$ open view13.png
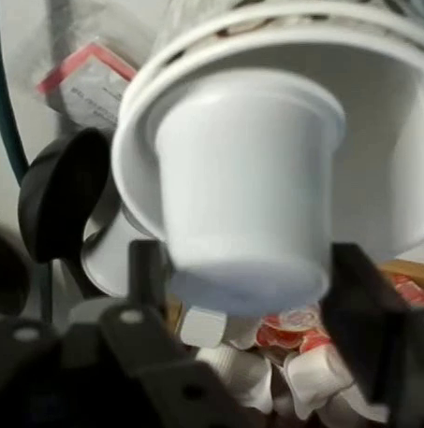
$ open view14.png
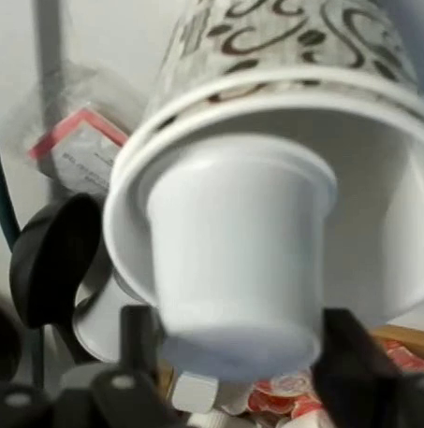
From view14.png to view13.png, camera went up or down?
down

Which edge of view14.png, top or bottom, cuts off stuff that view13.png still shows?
bottom

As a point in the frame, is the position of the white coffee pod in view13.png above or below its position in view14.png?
above

